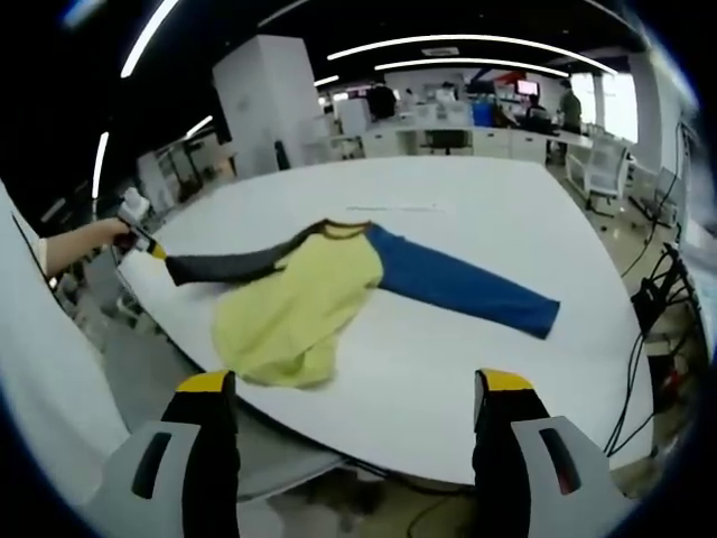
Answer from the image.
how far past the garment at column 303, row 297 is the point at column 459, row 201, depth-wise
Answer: 7.8 inches
